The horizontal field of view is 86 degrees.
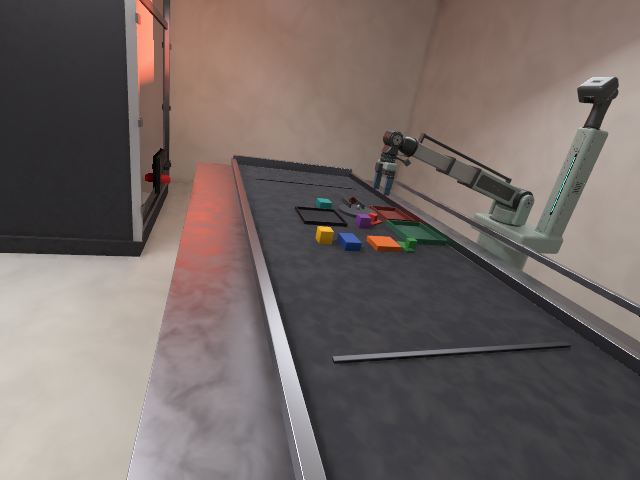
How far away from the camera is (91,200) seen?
7.792ft

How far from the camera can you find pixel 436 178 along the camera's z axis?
4.576m

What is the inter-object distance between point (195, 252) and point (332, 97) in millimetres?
4279

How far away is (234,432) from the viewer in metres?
0.524

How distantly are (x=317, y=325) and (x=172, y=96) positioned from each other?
4.405 meters

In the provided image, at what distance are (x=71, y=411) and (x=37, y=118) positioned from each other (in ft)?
5.856

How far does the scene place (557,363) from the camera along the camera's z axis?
0.794 meters

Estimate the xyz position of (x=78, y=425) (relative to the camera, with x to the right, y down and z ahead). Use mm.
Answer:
(-927, 712, 1313)

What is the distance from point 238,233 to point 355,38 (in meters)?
4.314

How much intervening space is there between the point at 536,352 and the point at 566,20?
3459 millimetres

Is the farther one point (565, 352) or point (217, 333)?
point (565, 352)

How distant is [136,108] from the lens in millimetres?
2218

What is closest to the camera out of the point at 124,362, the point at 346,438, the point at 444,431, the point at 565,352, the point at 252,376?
the point at 346,438

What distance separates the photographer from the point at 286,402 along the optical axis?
522 mm

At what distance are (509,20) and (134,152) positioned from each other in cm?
384.0

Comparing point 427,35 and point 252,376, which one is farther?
point 427,35

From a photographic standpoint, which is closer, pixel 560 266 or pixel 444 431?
pixel 444 431

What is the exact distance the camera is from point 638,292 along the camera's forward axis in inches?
93.83

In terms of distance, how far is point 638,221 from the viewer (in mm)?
2403

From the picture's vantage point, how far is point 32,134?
7.012 ft

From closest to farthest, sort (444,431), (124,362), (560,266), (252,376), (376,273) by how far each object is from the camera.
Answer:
(444,431) < (252,376) < (376,273) < (560,266) < (124,362)

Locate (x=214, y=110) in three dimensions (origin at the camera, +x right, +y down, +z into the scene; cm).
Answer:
(-137.1, -168.3, 444.7)

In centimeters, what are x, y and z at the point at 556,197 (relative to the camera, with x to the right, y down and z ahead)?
(113.1, -20.3, 163.6)
